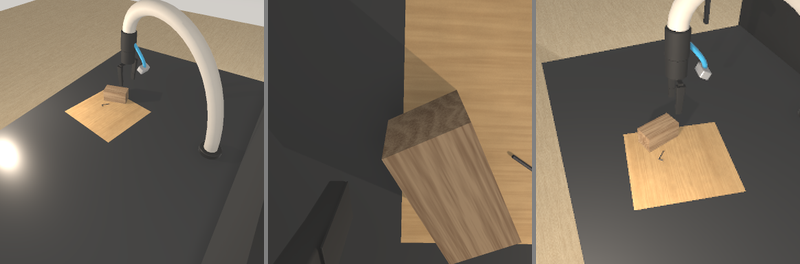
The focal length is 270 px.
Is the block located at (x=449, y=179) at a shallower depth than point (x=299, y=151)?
yep

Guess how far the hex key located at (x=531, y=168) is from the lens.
roughly 9.1 inches

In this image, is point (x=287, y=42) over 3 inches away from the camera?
yep

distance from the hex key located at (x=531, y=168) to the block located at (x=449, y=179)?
roughly 4.0 inches

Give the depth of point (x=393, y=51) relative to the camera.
roughly 7.5 inches

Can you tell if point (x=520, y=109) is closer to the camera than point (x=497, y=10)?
nope

